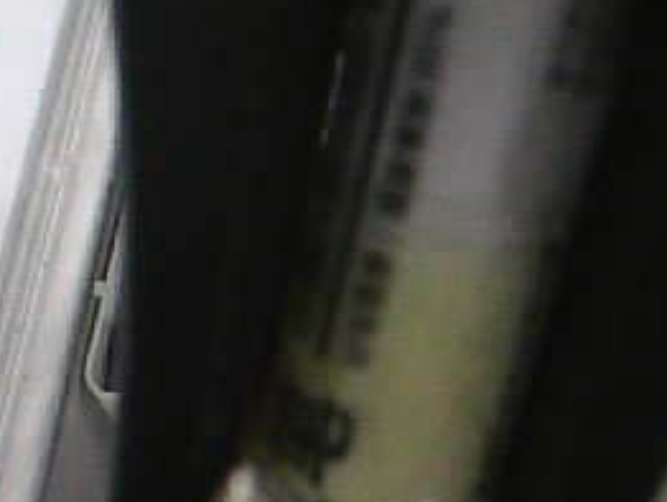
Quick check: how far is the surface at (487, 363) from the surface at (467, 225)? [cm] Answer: Around 0.9 cm.
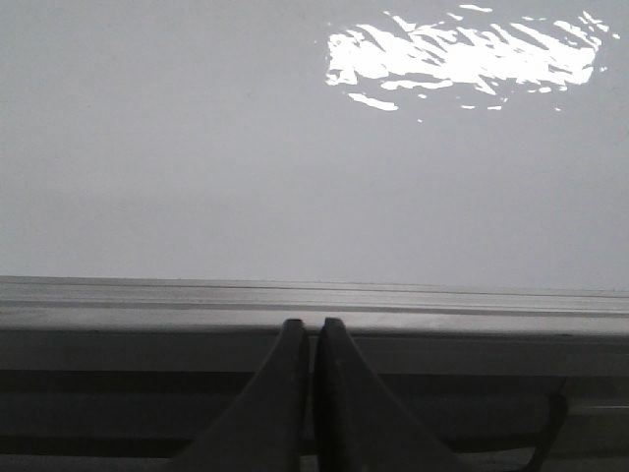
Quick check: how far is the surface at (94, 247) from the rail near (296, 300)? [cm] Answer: Around 7.9 cm.
